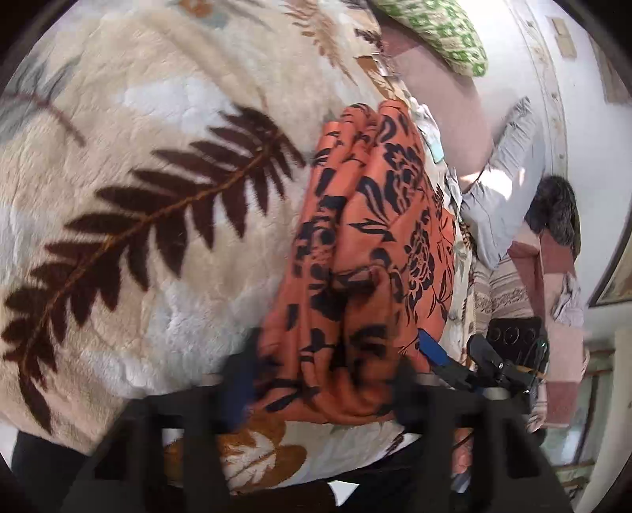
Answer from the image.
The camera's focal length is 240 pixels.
The camera sees the grey pillow at x=502, y=190 at a depth of 0.50 m.
The camera sees the fern-print blanket at x=150, y=166 at a depth of 0.09 m.
The spot at x=207, y=272 sits 0.11 m from the camera.
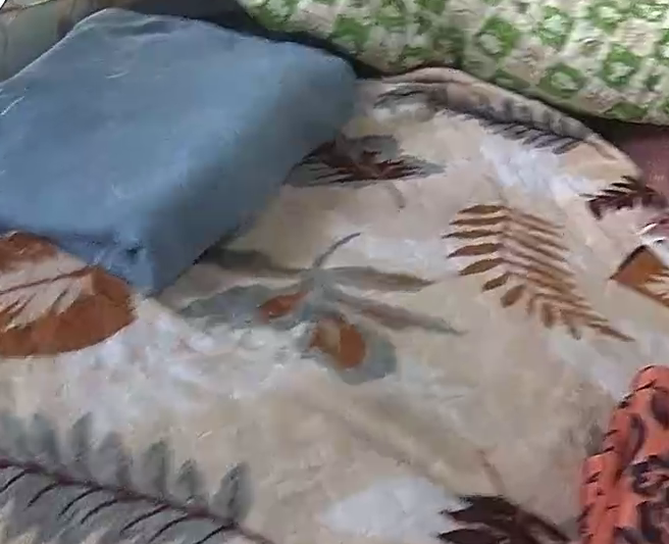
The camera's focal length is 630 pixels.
The camera sees the green patterned pillow at x=548, y=21 at a depth of 0.56 m.
The camera sees the leaf-patterned blanket at x=160, y=419 at a depth of 0.29 m.
The folded blue cloth at x=130, y=144 sits 0.40 m from the camera.
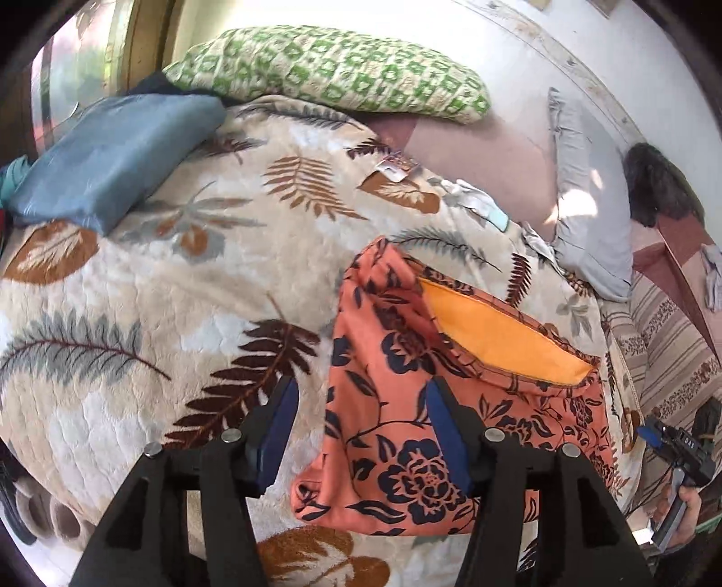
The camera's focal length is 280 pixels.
The camera sees the pinkish sheet at x=488, y=153 at a depth of 0.52 m.
The camera sees the orange garment at x=402, y=410 at a depth of 0.21 m.
The spot at x=380, y=380 sits 0.21 m from the camera.
